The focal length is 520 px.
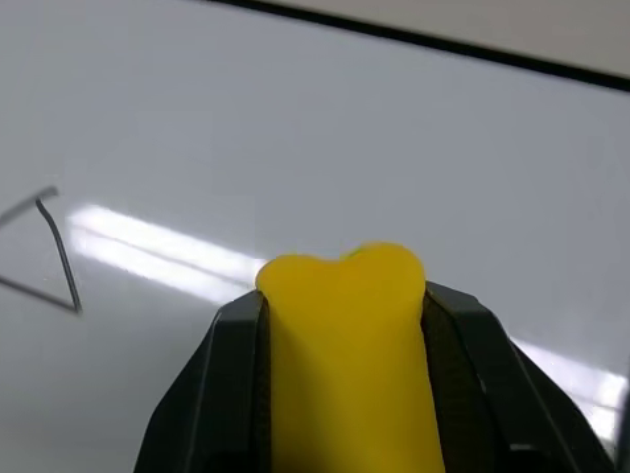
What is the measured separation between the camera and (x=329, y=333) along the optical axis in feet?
0.301

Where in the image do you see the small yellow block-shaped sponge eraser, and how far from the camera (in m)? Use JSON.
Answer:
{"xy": [353, 404], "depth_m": 0.087}

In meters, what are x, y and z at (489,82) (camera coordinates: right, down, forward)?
(0.046, -0.041, 0.142)

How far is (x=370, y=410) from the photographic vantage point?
0.086 m

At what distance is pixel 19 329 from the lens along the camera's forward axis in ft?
0.391

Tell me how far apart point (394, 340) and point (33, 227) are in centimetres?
9.5

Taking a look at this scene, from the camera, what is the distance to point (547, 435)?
0.062 metres

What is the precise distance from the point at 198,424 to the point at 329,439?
0.098ft

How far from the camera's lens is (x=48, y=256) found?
4.97 inches

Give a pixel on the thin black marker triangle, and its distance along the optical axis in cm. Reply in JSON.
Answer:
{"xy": [21, 259], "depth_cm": 12.6}

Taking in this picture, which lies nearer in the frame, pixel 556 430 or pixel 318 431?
pixel 556 430

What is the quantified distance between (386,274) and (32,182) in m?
0.097

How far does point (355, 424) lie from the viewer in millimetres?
85

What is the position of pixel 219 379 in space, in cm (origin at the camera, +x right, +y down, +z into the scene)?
(-1.3, 1.9, 6.8)

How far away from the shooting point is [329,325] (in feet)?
0.303

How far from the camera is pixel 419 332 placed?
0.092 meters

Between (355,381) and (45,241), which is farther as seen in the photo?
(45,241)

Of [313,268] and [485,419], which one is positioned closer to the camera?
[485,419]
